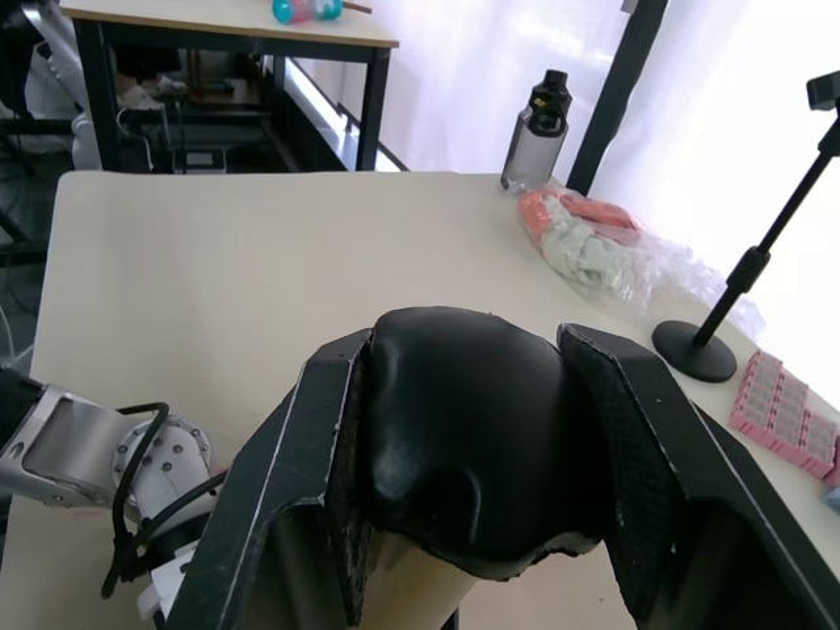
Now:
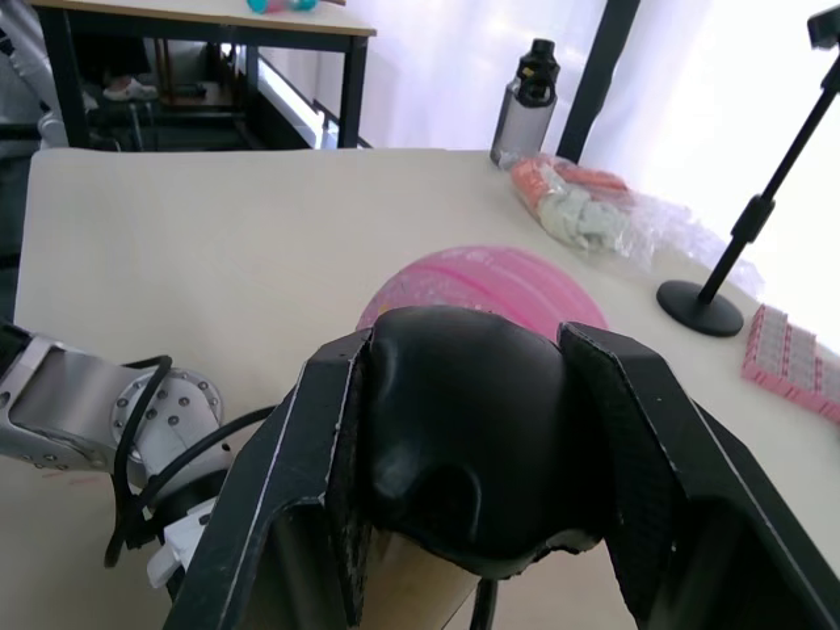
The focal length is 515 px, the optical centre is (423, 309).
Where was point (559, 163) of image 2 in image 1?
[566, 195]
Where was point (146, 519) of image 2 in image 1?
[139, 556]
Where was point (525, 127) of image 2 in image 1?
[535, 156]
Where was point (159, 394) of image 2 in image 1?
[155, 441]
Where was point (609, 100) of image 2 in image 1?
[623, 129]
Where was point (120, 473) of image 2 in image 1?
[117, 513]
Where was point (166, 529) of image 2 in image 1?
[152, 572]
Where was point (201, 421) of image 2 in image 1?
[192, 469]
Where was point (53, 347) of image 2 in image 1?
[62, 398]
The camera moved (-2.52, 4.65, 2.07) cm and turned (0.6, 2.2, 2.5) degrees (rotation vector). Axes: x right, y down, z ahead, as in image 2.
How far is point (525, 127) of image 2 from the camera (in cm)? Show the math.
Same point in image 1: (535, 156)
Lens distortion: small
Without the rotation = (535, 156) rotated by (-0.6, -2.2, -2.5) degrees = (508, 159)
Disparity in y = 159 − 127 = 32 px
Pixels from centre = 159 − 309 = -150 px
Depth = (focal length × move down − pixels from centre × move ahead) ÷ disparity = (515 × 4.65 − (-150) × 2.07) ÷ 32 = (2394.75 − (-310.5)) ÷ 32 = 2705.25 ÷ 32 = 84.5 cm
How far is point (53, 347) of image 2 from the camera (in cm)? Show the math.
Same point in image 1: (62, 398)
Lens distortion: small
Without the rotation = (62, 398) rotated by (-0.6, -2.2, -2.5) degrees = (35, 423)
Disparity in y = 423 − 347 = 76 px
Pixels from centre = 423 − 309 = 114 px
Depth = (focal length × move down − pixels from centre × move ahead) ÷ disparity = (515 × 4.65 − 114 × 2.07) ÷ 76 = (2394.75 − 235.98) ÷ 76 = 2158.77 ÷ 76 = 28.4 cm
